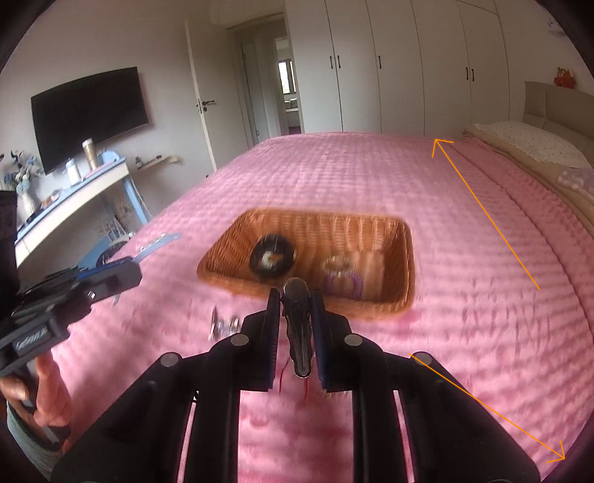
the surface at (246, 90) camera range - 3215 mm.
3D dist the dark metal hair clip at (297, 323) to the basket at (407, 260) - 204 mm.
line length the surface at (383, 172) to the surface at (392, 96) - 1472 mm.
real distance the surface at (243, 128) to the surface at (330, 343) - 3126 mm.
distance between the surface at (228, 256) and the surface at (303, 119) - 1925 mm.
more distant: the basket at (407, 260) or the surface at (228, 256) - The surface at (228, 256).
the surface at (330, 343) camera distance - 79 mm.
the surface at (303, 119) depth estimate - 1896 mm.
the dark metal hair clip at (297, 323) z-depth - 115 mm.
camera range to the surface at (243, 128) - 2710 mm.
